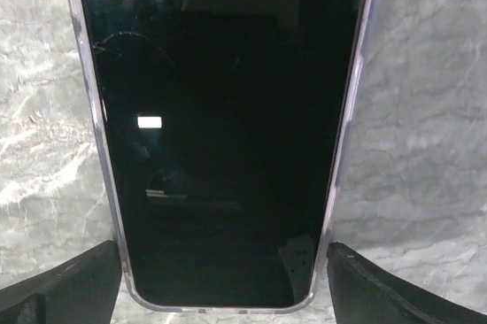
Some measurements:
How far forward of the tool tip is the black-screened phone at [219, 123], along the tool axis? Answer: 1.4 centimeters
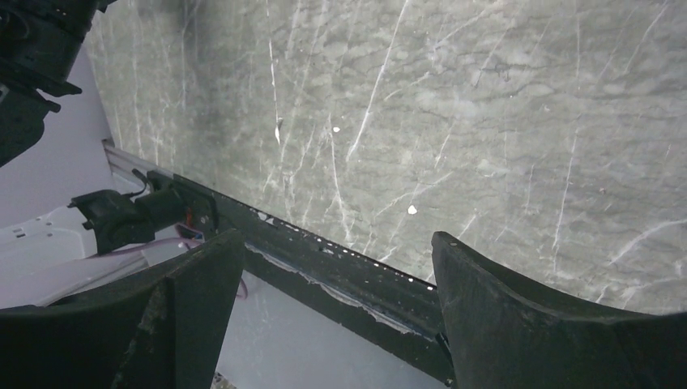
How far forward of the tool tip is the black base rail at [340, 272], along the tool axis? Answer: 11.5 centimeters
